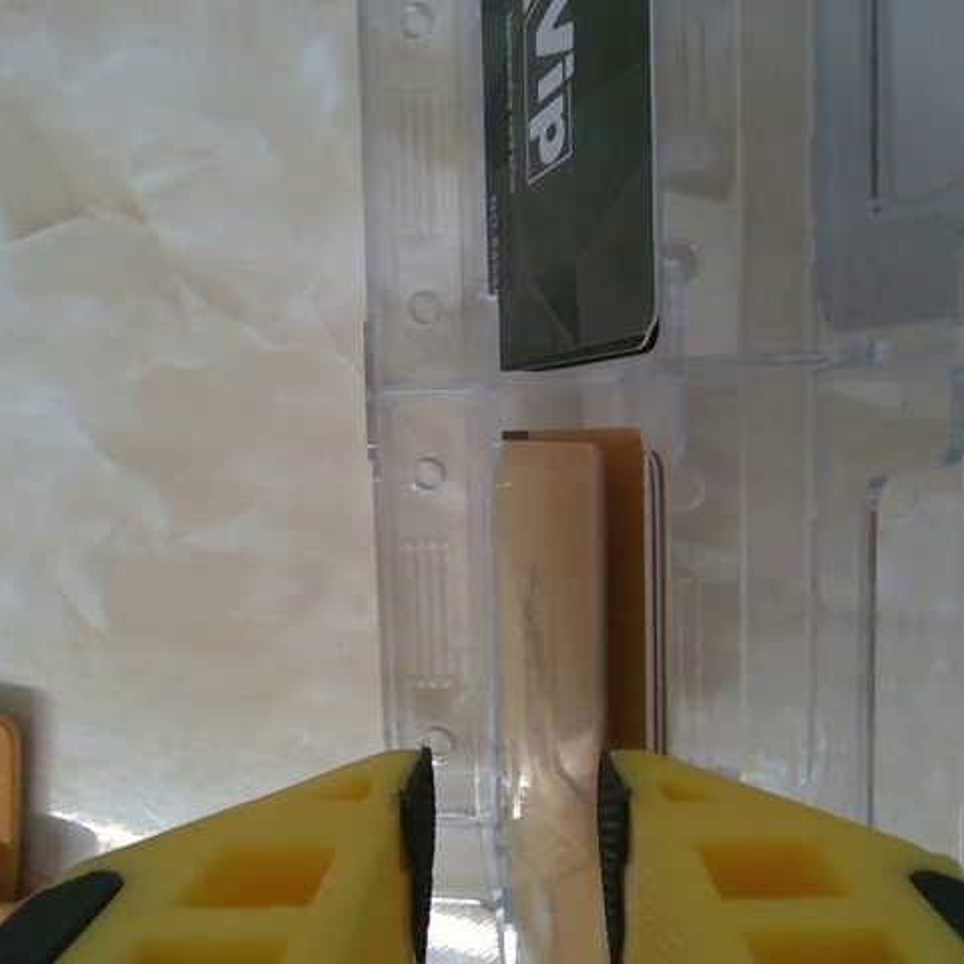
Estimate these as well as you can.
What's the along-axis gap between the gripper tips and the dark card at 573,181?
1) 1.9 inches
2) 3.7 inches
1)
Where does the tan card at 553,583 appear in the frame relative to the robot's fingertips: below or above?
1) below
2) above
2)
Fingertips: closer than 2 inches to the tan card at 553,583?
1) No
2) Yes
2)
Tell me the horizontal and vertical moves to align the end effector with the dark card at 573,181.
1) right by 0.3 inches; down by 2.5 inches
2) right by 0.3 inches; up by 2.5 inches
2)
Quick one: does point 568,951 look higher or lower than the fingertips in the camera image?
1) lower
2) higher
1)
